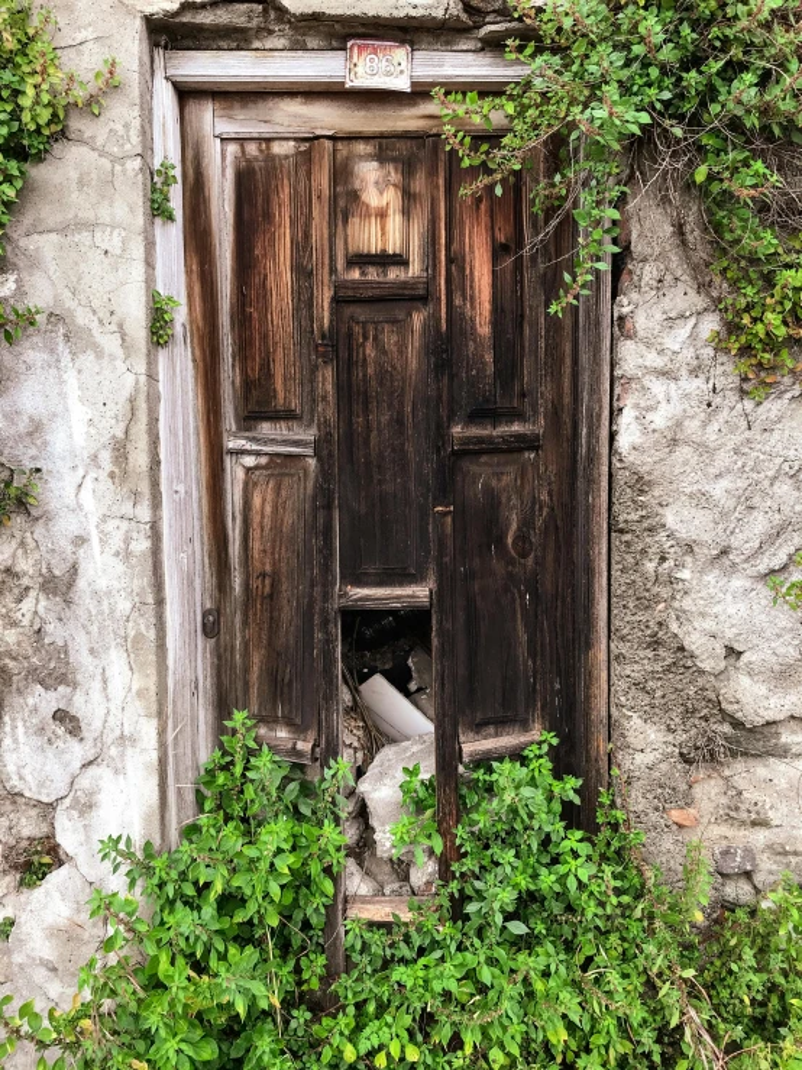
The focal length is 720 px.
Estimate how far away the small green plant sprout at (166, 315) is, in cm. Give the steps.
Edge pixels: (166, 294), (162, 347)
Real span ≈ 15.5 cm
Span in pixels = sqrt((166 - 162)^2 + (347 - 294)^2) = 53 px
Depth = focal length * real span / span in pixels = 720 * 15.5 / 53 = 210.6 cm
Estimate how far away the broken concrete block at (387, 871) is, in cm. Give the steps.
Edge pixels: (367, 851), (402, 896)
Real span ≈ 18.9 cm
Span in pixels = sqrt((402 - 367)^2 + (896 - 851)^2) = 57 px
Depth = focal length * real span / span in pixels = 720 * 18.9 / 57 = 238.7 cm
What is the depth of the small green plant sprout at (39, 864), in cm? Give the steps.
Edge pixels: (19, 882), (56, 846)
Real span ≈ 15.3 cm
Span in pixels = sqrt((56 - 19)^2 + (882 - 846)^2) = 52 px
Depth = focal length * real span / span in pixels = 720 * 15.3 / 52 = 211.8 cm
